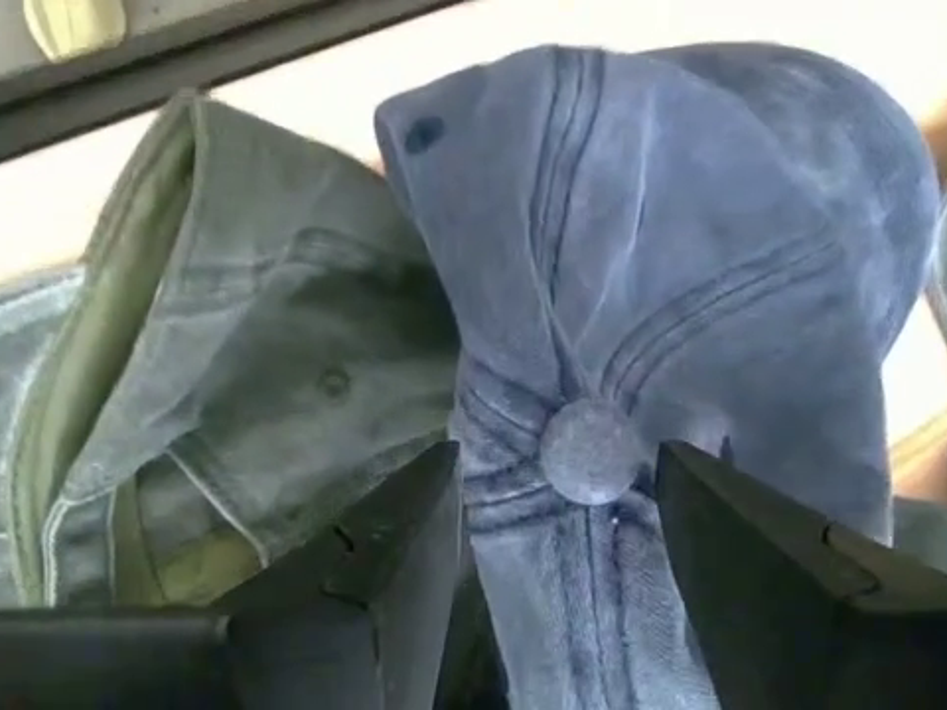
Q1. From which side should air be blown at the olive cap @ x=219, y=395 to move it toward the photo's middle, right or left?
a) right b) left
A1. b) left

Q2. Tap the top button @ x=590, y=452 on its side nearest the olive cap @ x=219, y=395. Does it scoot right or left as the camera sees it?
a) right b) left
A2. a) right

